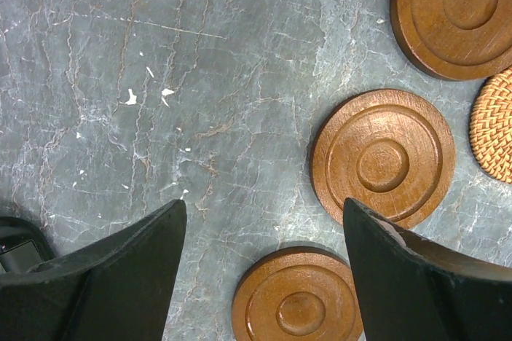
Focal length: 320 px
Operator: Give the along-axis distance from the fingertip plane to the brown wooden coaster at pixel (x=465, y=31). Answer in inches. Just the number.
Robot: 5.2
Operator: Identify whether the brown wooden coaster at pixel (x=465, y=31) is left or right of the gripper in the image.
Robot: right
